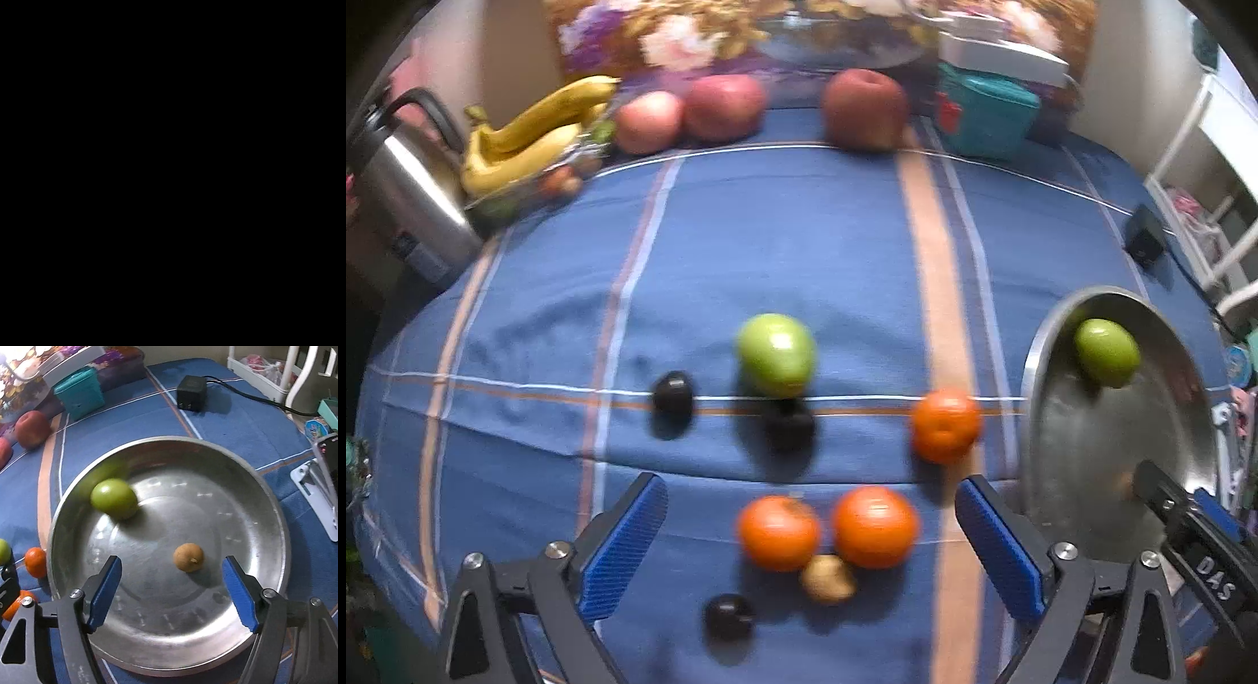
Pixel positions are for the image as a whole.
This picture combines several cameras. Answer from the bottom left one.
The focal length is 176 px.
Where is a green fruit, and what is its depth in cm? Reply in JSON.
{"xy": [114, 503], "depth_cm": 16.0}
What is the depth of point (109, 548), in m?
0.175
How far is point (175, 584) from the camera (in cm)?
15.8
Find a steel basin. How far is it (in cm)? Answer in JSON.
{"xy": [266, 488], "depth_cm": 15.0}
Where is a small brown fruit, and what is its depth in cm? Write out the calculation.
Pixel: (189, 557)
Opposite edges: (173, 557), (204, 557)
Apparent span = 204 − 173 = 31 px
Physical span ≈ 2.7 cm
Depth = focal length × physical span ÷ apparent span = 176 × 2.7 ÷ 31 = 15.3 cm
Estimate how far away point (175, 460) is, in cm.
19.1
